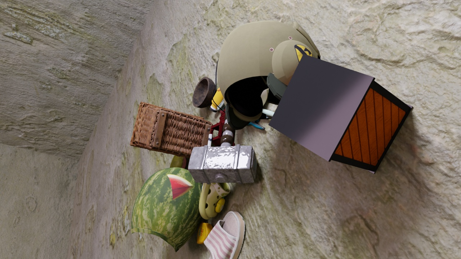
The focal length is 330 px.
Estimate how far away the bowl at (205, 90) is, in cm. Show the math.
Endpoints: (208, 77), (198, 107)
Real span ≈ 12.1 cm
Span in pixels = sqrt((208 - 198)^2 + (107 - 77)^2) = 32 px
Distance = focal length * real span / span in pixels = 330 * 12.1 / 32 = 124.8 cm
